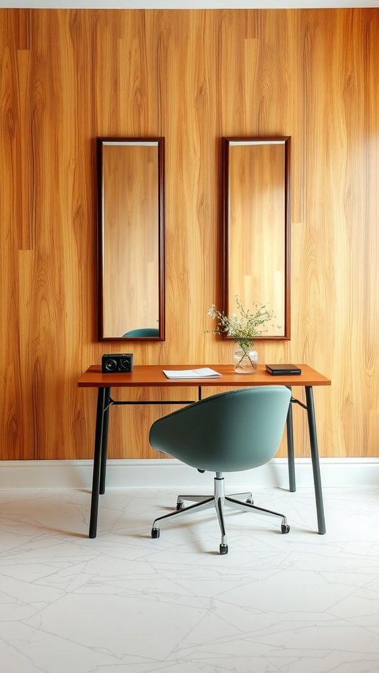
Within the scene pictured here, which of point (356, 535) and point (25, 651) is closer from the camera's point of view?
point (25, 651)

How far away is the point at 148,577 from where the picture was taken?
7.49 feet

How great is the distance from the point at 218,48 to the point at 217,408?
2131 mm

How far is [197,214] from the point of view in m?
3.32

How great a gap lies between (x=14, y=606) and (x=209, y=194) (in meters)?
2.30

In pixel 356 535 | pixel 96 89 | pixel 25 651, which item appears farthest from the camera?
pixel 96 89

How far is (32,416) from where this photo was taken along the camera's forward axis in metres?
3.37

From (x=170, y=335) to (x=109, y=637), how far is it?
5.89 ft

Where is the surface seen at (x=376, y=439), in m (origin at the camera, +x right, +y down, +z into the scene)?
(1.11, 0.61, 3.43)

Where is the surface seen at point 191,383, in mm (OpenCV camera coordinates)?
(8, 224, 2746)

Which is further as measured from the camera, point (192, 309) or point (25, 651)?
point (192, 309)

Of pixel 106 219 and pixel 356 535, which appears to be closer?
pixel 356 535

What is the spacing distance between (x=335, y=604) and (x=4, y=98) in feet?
9.92

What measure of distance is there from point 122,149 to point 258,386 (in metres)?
1.57

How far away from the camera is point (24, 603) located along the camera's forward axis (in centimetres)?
210

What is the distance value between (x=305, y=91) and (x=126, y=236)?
1322 mm

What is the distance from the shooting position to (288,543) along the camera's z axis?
2.60m

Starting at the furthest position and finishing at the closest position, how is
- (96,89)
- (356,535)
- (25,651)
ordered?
(96,89) → (356,535) → (25,651)

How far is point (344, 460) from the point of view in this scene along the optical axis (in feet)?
11.2

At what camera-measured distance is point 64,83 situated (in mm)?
3264

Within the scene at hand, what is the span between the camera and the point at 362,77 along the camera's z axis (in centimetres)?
331

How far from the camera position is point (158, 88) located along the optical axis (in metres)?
3.28

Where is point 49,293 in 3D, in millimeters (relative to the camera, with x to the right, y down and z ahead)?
(-805, -248, 3326)
